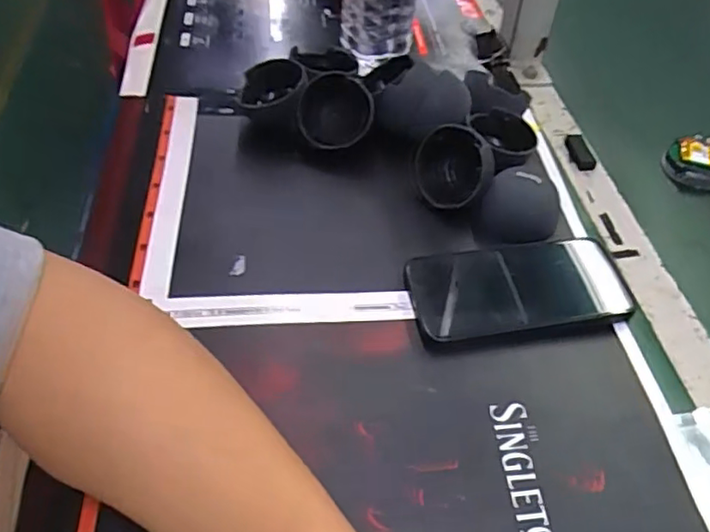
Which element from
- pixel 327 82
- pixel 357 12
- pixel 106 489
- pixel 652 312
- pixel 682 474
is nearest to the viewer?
pixel 106 489

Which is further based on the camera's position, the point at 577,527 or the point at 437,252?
the point at 437,252

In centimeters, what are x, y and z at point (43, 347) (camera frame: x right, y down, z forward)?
(-13.8, 3.7, 28.3)

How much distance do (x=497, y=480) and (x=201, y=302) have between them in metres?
0.21

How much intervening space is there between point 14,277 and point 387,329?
7.98 inches

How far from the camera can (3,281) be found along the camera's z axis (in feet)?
0.94

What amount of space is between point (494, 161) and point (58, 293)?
0.30 meters

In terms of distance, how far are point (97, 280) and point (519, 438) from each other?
243 mm

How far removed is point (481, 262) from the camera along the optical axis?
1.352 feet

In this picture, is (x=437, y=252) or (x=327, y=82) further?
(x=327, y=82)

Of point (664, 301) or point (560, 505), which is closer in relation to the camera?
point (560, 505)

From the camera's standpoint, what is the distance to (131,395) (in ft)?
0.90

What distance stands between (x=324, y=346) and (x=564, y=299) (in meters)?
0.16

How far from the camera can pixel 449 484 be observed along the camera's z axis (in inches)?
12.36

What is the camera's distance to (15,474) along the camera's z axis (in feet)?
2.73

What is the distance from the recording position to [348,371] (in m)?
0.36

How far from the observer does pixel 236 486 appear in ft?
0.83

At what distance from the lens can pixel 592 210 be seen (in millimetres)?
472

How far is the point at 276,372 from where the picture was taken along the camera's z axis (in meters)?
0.36

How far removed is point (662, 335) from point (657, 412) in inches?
2.39

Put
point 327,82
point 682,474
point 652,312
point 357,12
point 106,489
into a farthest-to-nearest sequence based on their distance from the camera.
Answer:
1. point 357,12
2. point 327,82
3. point 652,312
4. point 682,474
5. point 106,489

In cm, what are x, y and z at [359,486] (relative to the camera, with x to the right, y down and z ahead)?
(0.3, 11.6, 31.6)

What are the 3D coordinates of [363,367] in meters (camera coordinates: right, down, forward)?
(0.006, 0.062, 0.363)
